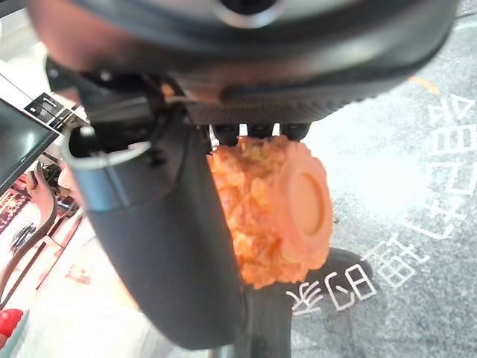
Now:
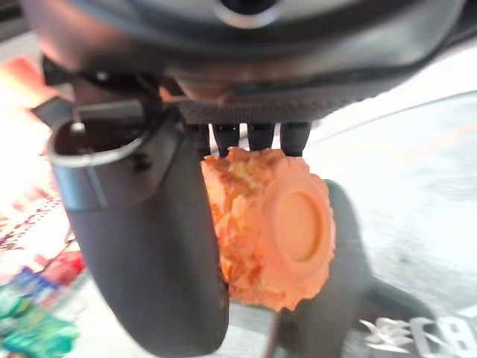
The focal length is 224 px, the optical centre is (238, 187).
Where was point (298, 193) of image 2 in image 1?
moved
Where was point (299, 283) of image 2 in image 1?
moved
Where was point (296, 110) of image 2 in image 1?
on the gripper
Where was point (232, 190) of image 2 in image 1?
moved
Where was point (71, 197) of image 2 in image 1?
on the gripper
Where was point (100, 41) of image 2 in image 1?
on the gripper
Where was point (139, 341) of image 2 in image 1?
on the gripper
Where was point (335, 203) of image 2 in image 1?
hidden
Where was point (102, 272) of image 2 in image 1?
on the gripper
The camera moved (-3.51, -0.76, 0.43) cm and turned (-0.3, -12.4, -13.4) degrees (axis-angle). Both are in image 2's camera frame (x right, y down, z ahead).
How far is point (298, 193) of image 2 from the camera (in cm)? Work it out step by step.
Match in image 1: it moved, so can't triangulate
Depth by eye ≈ 10.5 cm
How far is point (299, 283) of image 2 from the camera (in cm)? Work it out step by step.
Match in image 1: it moved, so can't triangulate
Depth by eye ≈ 10.0 cm
